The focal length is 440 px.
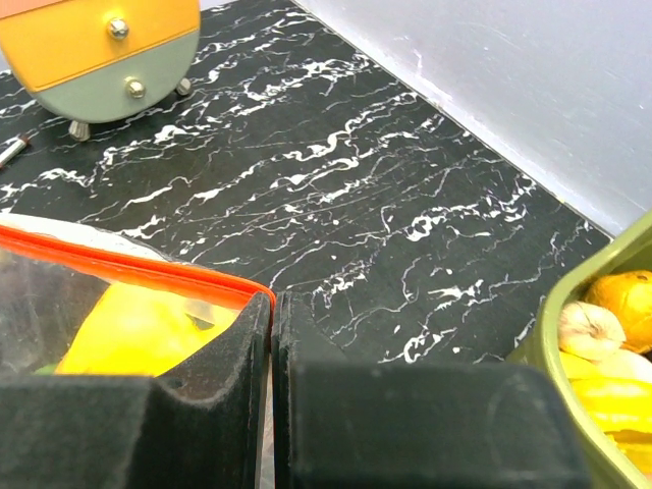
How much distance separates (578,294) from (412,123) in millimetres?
341

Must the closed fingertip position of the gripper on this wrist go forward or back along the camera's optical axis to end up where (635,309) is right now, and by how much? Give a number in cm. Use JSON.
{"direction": "forward", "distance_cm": 21.2}

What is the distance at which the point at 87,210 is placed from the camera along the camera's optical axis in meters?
0.490

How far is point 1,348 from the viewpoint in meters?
0.248

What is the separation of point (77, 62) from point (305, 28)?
16.12 inches

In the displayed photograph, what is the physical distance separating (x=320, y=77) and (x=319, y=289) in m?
0.369

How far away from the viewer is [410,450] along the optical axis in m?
0.031

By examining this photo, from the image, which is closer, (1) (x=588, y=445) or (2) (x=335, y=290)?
(1) (x=588, y=445)

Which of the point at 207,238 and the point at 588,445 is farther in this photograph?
the point at 207,238

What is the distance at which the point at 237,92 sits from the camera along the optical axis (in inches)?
25.10

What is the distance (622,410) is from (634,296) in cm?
11.7

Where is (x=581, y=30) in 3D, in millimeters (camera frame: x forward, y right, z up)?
(488, 273, 230)

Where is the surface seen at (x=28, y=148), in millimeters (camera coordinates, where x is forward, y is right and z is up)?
(539, -381, 123)

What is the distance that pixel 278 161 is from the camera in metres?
0.563

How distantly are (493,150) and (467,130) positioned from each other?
0.156 feet

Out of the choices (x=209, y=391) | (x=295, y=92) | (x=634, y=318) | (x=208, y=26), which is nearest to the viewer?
(x=209, y=391)

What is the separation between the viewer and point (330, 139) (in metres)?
0.596

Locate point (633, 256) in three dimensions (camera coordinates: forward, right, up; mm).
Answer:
(393, 263, -10)

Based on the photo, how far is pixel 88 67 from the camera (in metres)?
0.479

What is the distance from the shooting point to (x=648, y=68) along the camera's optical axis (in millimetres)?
459

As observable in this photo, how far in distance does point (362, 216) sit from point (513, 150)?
24.5 centimetres

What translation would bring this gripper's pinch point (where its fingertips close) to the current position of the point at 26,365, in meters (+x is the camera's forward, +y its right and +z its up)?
(0.097, -0.157, -0.052)

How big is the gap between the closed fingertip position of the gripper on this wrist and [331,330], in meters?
0.293

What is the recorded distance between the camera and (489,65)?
592mm

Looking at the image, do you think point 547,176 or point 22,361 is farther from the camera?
point 547,176

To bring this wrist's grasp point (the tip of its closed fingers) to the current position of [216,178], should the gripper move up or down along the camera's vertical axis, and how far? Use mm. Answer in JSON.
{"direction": "up", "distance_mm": 99}

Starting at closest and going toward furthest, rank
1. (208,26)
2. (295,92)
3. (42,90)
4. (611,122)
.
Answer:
(42,90)
(611,122)
(295,92)
(208,26)
